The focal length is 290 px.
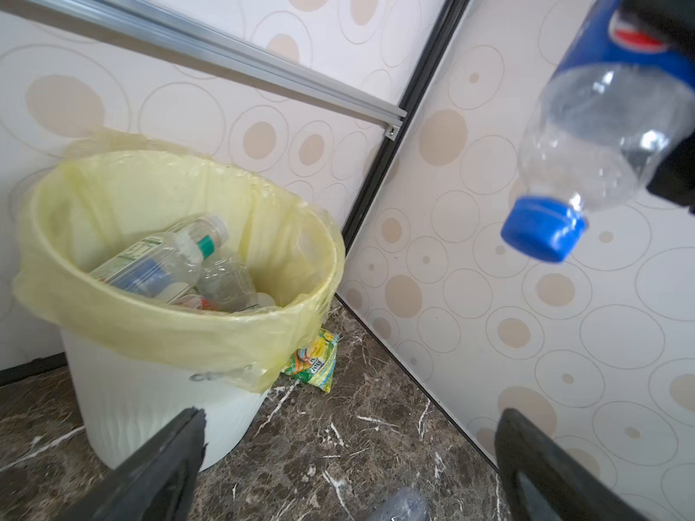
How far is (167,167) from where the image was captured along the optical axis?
358 millimetres

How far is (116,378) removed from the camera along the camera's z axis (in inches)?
9.28

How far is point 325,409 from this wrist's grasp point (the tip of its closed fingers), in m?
0.470

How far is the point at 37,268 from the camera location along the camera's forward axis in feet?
0.663

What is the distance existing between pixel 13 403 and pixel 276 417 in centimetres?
32.4

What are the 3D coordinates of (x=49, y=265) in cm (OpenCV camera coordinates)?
(-19.3, 0.3, 19.1)

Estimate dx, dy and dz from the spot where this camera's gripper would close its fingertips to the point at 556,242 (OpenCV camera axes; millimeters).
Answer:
(90, -58, 31)

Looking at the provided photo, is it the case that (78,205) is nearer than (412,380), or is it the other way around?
(78,205)

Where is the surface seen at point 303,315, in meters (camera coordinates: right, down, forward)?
(-0.038, 0.045, 0.253)

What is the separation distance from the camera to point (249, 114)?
0.428 meters

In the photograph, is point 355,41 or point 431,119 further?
point 431,119

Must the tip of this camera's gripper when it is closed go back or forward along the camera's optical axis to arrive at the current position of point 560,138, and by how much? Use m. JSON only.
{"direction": "forward", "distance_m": 0.034}

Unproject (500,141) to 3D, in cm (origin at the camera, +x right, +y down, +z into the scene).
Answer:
(28.9, -21.0, 54.7)

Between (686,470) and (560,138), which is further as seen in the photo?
(686,470)

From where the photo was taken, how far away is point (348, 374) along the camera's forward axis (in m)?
0.596

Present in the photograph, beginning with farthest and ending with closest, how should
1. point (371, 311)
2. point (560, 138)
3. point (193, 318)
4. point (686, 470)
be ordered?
point (371, 311) → point (686, 470) → point (193, 318) → point (560, 138)

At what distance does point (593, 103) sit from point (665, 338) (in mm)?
537

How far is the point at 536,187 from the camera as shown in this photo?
13.5cm

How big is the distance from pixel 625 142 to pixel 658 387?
22.32 inches

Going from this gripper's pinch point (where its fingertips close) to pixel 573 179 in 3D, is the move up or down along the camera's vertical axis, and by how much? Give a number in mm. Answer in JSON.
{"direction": "up", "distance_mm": 84}

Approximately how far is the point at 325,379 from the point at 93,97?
484 mm

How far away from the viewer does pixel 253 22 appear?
1.173ft

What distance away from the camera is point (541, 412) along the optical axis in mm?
571

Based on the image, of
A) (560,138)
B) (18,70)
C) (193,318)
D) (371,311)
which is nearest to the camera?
(560,138)

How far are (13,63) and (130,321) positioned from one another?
0.254m

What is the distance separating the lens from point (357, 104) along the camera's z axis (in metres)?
0.514

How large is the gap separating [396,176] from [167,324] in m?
0.597
